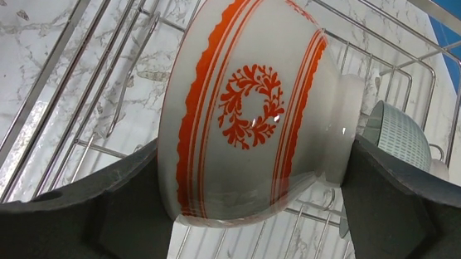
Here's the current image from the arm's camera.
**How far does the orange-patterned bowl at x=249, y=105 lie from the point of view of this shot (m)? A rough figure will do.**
About 0.10 metres from the camera.

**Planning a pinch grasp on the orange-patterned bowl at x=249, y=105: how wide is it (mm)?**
It measures about 69 millimetres.

